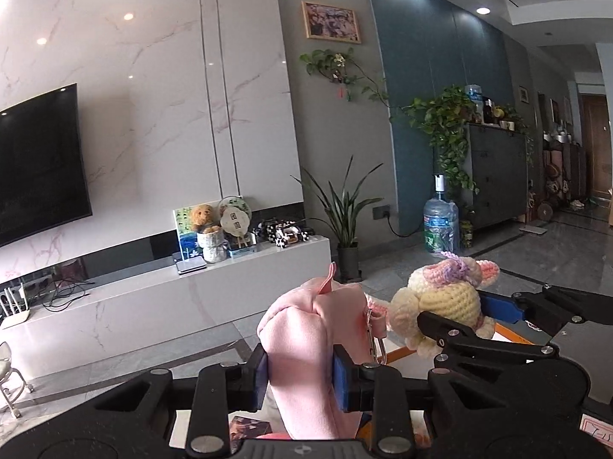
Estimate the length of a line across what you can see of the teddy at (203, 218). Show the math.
True span ≈ 14.9 cm
Endpoints: (201, 204), (206, 233)
Span in the image = √((206 − 201)² + (233 − 204)²) = 29 px
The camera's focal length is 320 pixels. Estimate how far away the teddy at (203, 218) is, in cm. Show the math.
Distance = focal length × true span / span in the image = 320 × 14.9 / 29 = 164.4 cm
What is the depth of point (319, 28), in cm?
161.7
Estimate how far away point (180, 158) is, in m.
1.509
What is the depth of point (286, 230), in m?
1.727
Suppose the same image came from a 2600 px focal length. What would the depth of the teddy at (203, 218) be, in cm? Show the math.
Distance = focal length × true span / span in the image = 2600 × 14.9 / 29 = 1335.9 cm
